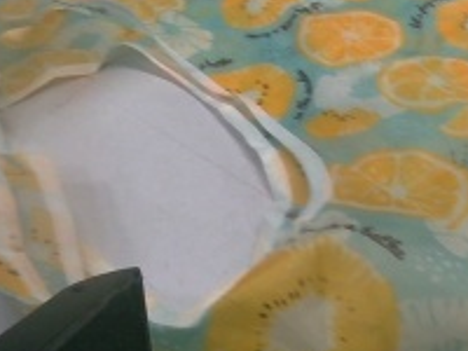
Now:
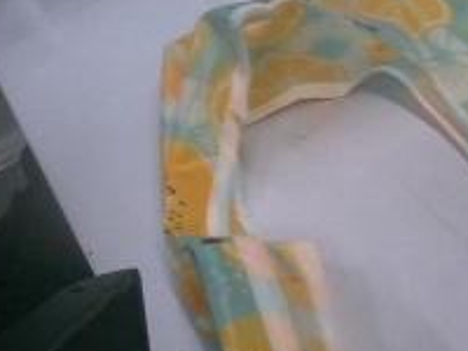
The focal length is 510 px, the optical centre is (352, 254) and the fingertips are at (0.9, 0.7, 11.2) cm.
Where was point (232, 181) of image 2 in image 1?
out of view
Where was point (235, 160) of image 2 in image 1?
out of view
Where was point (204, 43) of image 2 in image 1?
out of view
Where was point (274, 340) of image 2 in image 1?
out of view
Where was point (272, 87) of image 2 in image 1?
[32, 73]
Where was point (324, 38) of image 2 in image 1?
[79, 35]
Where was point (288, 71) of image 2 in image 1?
[47, 61]
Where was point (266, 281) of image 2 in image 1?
out of view
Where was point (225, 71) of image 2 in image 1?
out of view
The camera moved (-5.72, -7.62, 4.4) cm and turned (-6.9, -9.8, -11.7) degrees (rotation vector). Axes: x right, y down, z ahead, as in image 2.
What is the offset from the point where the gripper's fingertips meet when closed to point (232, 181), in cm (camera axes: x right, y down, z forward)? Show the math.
In image 1: out of view, so can't triangulate
Depth by eye ≈ 18.4 cm
Right of the camera = (x - centre x) × depth / focal length = (232 - 352) × 18.4 / 510 = -4.3 cm
Down from the camera = (y - centre y) × depth / focal length = (181 - 254) × 18.4 / 510 = -2.6 cm
Offset = (right, down, depth) - fingertips = (-4.3, -2.6, 18.4) - (0.9, 0.7, 11.2) = (-5.2, -3.3, 7.2) cm
Between the fingers? no
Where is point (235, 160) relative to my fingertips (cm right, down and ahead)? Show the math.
In image 1: out of view, so can't triangulate
Depth by eye ≈ 18.5 cm
Right of the camera = (x - centre x) × depth / focal length = (235 - 352) × 18.5 / 510 = -4.2 cm
Down from the camera = (y - centre y) × depth / focal length = (160 - 254) × 18.5 / 510 = -3.4 cm
Offset = (right, down, depth) - fingertips = (-4.2, -3.4, 18.5) - (0.9, 0.7, 11.2) = (-5.1, -4.1, 7.3) cm
Between the fingers? no
